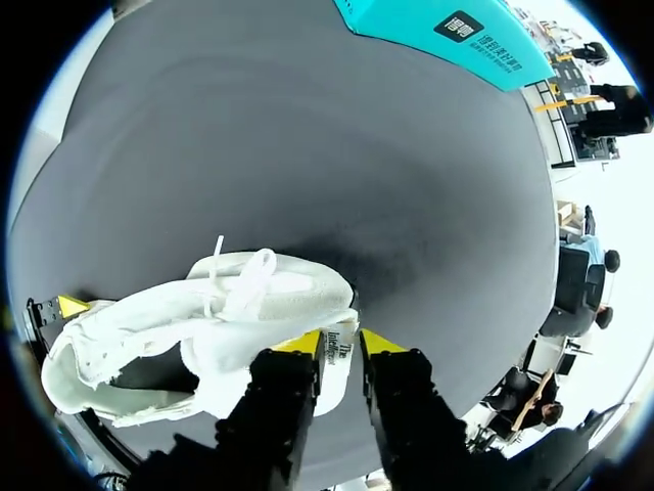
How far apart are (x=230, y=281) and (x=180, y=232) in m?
0.060

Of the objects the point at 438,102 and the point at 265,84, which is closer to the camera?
the point at 265,84

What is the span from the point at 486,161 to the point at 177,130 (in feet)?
1.218

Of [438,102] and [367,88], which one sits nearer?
[367,88]

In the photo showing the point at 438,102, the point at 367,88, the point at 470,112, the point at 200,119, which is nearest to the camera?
the point at 200,119

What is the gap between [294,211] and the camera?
16.1 centimetres

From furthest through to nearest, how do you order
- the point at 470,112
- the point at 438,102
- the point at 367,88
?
the point at 470,112 → the point at 438,102 → the point at 367,88

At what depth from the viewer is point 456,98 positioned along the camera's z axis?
21.4 cm

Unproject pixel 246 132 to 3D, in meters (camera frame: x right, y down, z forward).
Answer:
(-0.076, -0.095, 0.140)

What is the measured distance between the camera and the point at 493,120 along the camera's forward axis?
0.817 feet

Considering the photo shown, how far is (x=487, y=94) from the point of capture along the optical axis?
0.246 metres

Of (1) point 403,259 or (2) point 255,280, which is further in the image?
(1) point 403,259

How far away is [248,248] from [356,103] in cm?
16.1

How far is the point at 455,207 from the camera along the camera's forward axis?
8.65 inches

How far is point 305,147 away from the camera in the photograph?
0.518ft

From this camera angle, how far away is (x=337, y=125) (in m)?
0.165

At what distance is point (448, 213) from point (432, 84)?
176 millimetres

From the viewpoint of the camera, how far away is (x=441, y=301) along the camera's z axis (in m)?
0.226

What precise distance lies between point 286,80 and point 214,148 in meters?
0.090

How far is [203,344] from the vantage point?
0.107 meters

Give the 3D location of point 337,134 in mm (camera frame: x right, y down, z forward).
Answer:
(-4, -101, 166)

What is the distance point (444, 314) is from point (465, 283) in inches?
1.95

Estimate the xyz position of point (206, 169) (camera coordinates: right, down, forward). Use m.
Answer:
(-0.105, -0.064, 0.133)
